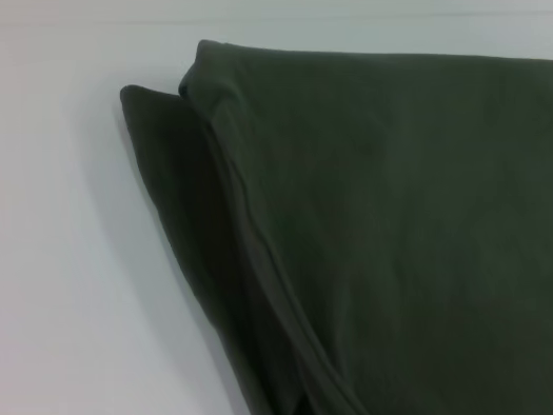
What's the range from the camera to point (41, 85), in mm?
303 millimeters.
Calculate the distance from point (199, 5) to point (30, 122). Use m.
0.13 meters.
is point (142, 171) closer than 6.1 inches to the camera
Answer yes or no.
No.
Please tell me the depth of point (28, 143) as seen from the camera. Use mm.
280 millimeters.
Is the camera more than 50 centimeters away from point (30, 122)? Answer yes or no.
No.
